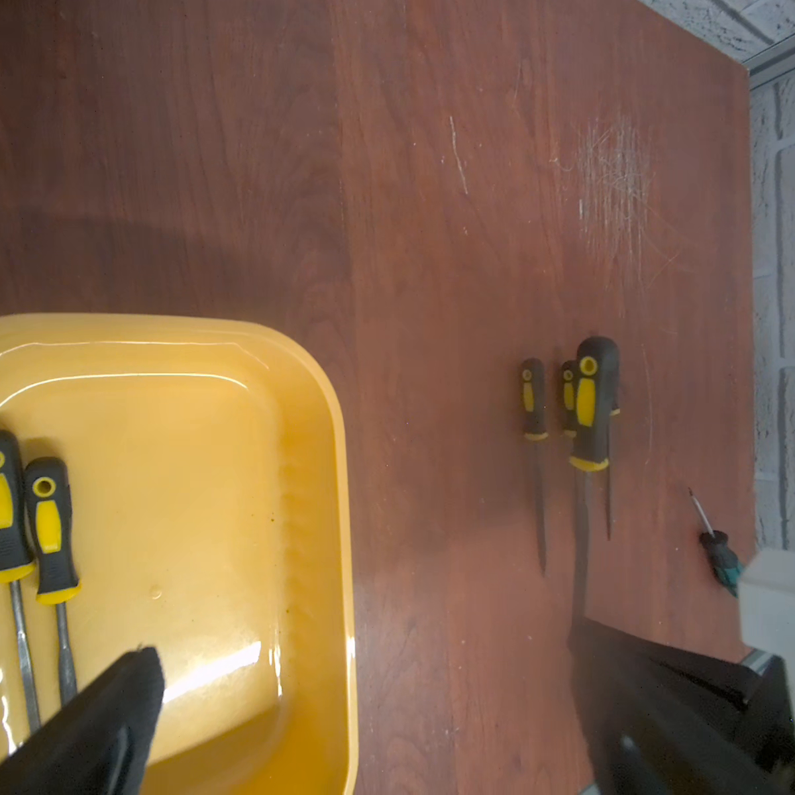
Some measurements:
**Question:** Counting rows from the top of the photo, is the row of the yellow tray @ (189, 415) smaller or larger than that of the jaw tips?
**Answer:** smaller

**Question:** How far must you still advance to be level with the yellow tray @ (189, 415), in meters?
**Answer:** 0.150

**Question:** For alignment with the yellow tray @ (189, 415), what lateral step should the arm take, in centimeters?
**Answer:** left: 9.9

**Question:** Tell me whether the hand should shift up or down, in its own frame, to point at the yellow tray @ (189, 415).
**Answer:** down

